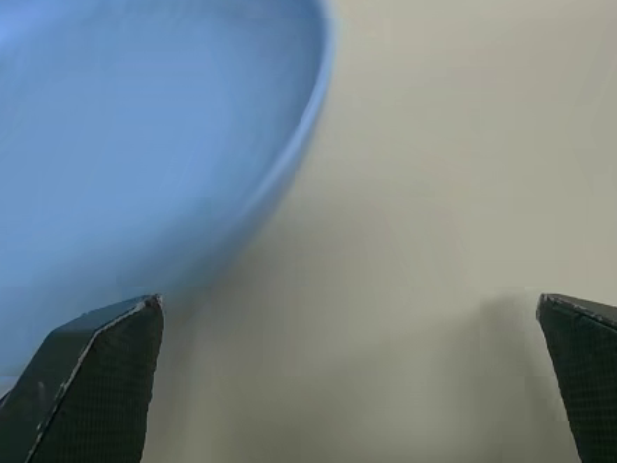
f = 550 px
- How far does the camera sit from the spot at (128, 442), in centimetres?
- Estimated at 8.1 centimetres.
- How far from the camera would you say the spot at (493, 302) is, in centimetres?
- Estimated at 11.6 centimetres.
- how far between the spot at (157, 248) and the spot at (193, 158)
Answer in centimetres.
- About 3.3 centimetres, straight-line.
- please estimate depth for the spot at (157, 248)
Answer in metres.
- I'd say 0.143 metres.
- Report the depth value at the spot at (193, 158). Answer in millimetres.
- The spot at (193, 158) sits about 162 millimetres away.
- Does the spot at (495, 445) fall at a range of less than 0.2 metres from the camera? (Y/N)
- Y.
